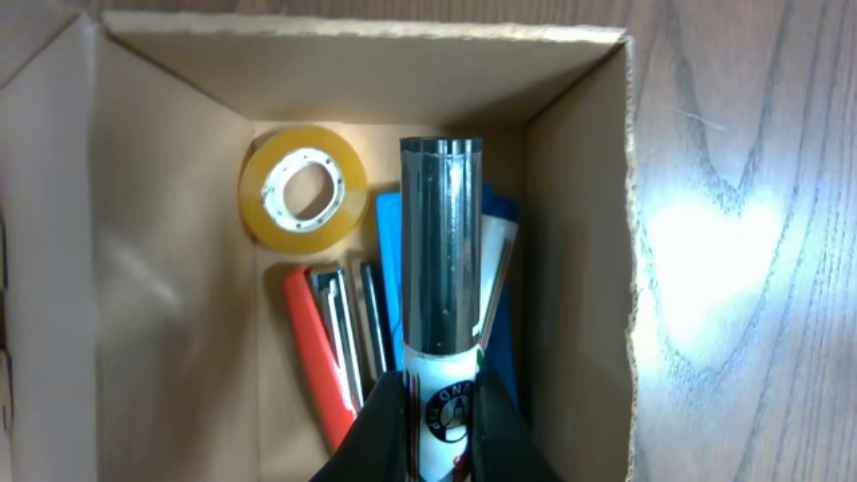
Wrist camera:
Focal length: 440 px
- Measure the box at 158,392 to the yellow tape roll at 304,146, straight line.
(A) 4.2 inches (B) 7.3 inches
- (A) 4.2 inches
